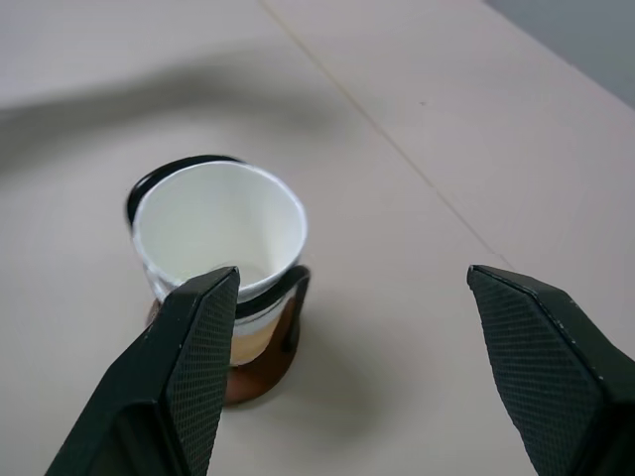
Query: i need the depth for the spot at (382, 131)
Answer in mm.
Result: 445 mm.
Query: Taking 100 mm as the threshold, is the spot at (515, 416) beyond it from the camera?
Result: No.
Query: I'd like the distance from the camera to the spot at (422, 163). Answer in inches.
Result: 16.7 in.
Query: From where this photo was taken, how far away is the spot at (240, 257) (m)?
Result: 0.234 m.
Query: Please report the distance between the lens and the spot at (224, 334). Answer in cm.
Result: 9.2 cm.
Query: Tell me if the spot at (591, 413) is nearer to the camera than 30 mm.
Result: No.
